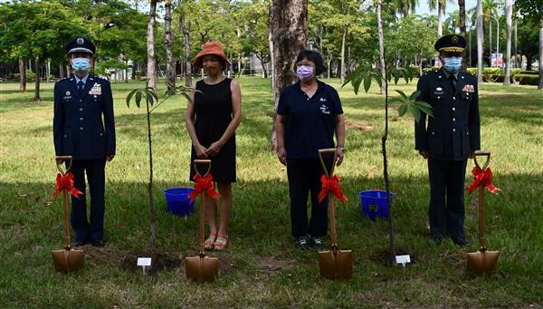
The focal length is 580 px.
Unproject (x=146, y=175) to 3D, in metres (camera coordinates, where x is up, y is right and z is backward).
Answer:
(-0.30, -1.83, -8.39)

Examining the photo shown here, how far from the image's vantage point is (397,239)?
5.24 metres

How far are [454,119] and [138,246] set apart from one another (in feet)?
9.83

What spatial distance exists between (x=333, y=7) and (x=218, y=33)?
12.4 m

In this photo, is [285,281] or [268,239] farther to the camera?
[268,239]

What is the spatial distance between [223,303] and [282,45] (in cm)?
535

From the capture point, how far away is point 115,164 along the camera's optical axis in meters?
9.30

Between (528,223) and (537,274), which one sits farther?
(528,223)

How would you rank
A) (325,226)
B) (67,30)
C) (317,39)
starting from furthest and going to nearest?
1. (317,39)
2. (67,30)
3. (325,226)

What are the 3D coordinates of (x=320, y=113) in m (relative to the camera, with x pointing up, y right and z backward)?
(0.34, 0.41, -4.80)

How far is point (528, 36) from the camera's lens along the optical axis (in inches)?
2798

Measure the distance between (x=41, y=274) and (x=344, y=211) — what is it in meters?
3.12

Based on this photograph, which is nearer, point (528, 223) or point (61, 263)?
point (61, 263)

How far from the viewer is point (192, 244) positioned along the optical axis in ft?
17.4

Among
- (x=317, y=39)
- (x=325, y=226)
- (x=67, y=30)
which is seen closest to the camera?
(x=325, y=226)

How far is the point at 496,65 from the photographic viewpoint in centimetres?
5988

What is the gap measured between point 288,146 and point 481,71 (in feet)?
154

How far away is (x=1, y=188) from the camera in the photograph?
25.0 ft

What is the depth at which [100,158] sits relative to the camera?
4.96m

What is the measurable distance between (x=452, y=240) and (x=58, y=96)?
3.65 m

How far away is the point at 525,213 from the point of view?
19.5 ft

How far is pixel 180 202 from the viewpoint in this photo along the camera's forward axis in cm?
604

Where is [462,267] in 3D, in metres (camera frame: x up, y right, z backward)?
(-0.89, 1.50, -4.54)
